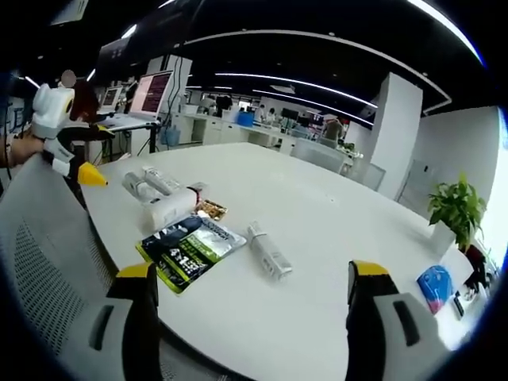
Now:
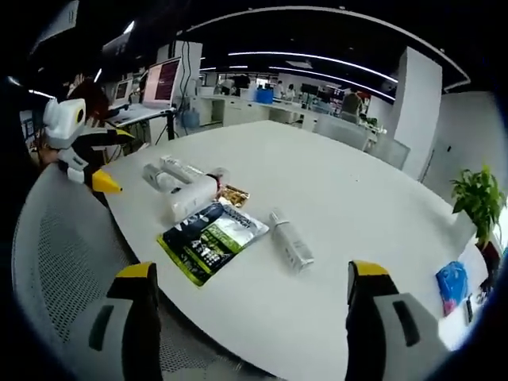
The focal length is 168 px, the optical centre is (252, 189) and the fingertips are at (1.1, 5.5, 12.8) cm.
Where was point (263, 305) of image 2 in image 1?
[244, 313]
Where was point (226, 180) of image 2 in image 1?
[205, 194]
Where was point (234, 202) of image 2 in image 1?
[212, 215]
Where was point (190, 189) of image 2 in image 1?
[170, 200]
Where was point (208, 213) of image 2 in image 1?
[187, 224]
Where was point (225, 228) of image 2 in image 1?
[203, 239]
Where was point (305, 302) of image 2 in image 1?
[286, 309]
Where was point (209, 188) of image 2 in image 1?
[188, 201]
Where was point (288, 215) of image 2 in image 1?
[265, 229]
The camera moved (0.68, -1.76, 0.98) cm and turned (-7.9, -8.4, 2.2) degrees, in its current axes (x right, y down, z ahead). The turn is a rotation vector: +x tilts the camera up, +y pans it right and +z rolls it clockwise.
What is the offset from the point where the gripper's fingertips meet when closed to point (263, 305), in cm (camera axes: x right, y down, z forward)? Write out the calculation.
Same point in image 1: (244, 313)
Lens distortion: too large to triangulate
Depth by eye: about 17.5 cm
Right of the camera: about 1.4 cm
Down from the camera: about 14.7 cm
From the fingertips = (right, down, depth) - fingertips = (1.4, 14.7, 17.5) - (1.1, 5.5, 12.8) = (0.3, 9.2, 4.7) cm
Would the fingertips close on that exact spot? no
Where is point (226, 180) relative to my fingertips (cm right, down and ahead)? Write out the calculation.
Same point in image 1: (205, 194)
Lens distortion: small
Corrected for the turn = (205, 194) rotated by (7.9, 8.4, -2.2) degrees = (230, 172)
Disparity in y = 172 - 180 = -8 px, too small to triangulate
Depth by eye: about 37.5 cm
Right of the camera = (x - centre x) * depth / focal length = (226 - 252) * 37.5 / 168 = -5.8 cm
Down from the camera = (y - centre y) * depth / focal length = (180 - 189) * 37.5 / 168 = -2.0 cm
From the fingertips = (right, down, depth) - fingertips = (-5.8, -2.0, 37.5) - (1.1, 5.5, 12.8) = (-6.9, -7.5, 24.7) cm
Would the fingertips close on that exact spot? no
